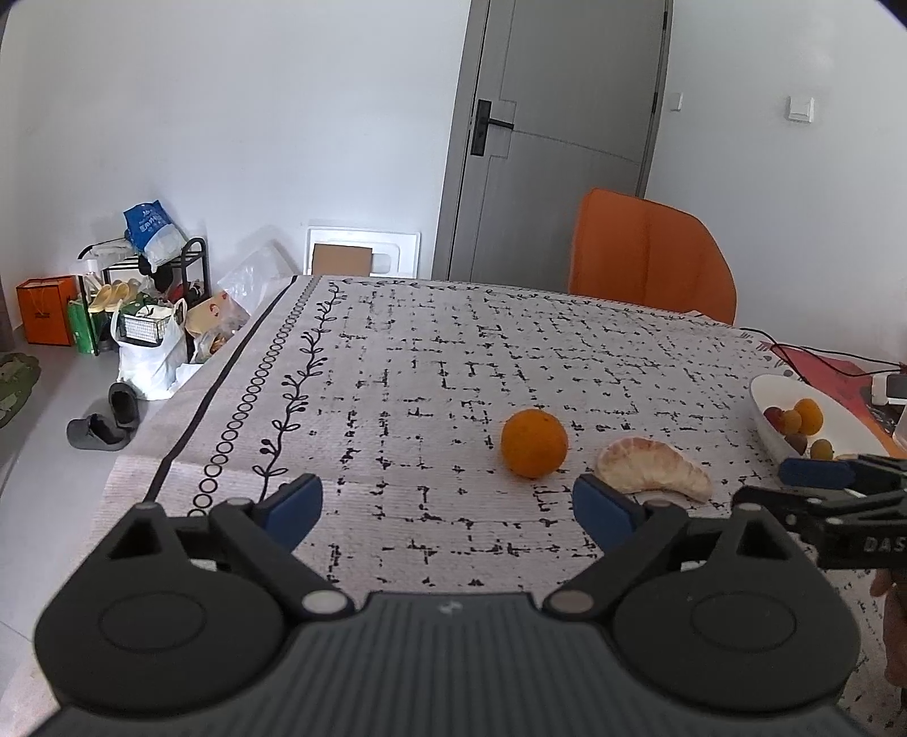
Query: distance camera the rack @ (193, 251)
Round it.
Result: about 148 centimeters
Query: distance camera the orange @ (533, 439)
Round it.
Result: about 23 centimeters
